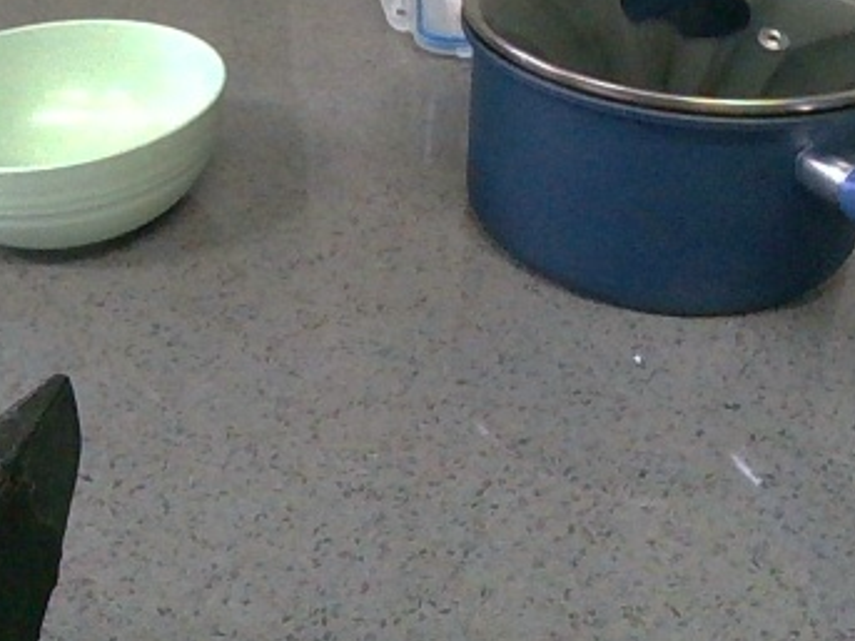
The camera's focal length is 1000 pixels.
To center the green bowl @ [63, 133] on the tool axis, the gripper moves 6 inches to the left and 5 inches down.
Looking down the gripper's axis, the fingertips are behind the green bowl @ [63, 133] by 12 inches.
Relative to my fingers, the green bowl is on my left.
